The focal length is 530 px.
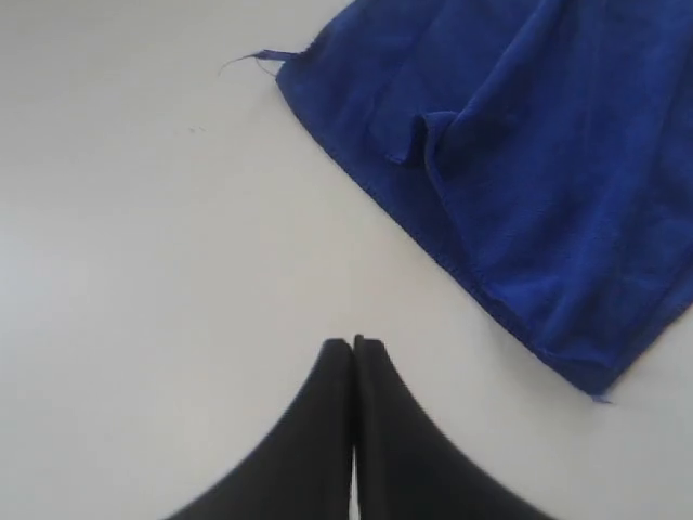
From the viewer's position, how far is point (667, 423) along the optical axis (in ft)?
0.94

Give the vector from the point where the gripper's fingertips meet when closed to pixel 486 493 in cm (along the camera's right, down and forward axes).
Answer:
(1.5, -0.1, -5.6)

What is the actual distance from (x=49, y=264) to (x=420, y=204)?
254 mm

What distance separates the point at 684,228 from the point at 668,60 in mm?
109

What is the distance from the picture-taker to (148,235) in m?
0.36

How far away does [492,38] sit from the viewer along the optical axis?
35.9 centimetres

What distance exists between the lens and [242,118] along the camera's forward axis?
0.38 meters

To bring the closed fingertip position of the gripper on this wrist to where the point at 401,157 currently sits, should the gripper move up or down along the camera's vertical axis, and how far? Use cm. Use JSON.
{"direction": "up", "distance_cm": 8.2}

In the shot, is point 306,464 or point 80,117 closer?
point 306,464

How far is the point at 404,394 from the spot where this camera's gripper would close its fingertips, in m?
0.03

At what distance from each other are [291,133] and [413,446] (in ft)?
1.04

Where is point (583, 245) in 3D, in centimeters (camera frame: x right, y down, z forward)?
(13.9, 0.5, 31.3)

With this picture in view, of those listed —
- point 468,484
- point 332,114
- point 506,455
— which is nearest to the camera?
point 468,484

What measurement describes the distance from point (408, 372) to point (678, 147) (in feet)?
0.69

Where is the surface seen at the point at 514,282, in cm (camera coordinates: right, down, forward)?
(10.0, 2.7, 31.5)

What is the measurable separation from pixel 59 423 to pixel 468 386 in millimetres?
251

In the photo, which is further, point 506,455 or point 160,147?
point 160,147

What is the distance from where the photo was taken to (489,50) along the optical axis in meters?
0.36

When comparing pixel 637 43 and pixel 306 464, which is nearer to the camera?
pixel 306 464

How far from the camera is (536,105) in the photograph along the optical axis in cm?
34.0

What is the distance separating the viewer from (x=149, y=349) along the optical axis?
33.9 centimetres

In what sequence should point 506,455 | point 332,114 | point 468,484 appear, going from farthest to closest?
point 332,114, point 506,455, point 468,484

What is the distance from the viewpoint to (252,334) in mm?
332

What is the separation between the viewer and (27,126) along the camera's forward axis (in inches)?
15.94

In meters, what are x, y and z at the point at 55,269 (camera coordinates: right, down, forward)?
(-0.196, 0.022, 0.365)

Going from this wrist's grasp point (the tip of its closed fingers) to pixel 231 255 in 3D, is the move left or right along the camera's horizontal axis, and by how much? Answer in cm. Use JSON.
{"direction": "left", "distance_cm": 7.6}

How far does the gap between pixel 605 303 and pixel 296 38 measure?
0.27m
